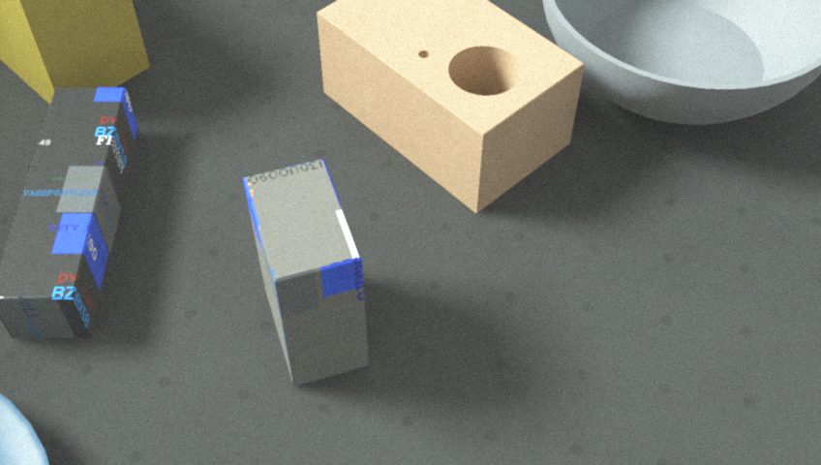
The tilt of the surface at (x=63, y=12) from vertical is 0°.
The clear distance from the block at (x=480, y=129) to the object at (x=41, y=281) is 9.0 cm.
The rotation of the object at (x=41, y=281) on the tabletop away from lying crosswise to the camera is 90°.
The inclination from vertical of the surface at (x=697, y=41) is 90°.
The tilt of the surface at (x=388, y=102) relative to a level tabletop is 90°.
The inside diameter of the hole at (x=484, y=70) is 3.1 cm.
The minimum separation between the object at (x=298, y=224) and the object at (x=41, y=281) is 6.8 cm.
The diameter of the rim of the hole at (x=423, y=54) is 0.5 cm.
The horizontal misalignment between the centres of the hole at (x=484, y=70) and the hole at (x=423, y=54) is 2.8 cm.
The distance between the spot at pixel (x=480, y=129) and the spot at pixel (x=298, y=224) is 9.7 cm.
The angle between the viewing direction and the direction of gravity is 38°.
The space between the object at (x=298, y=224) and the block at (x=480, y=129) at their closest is 6.6 cm.
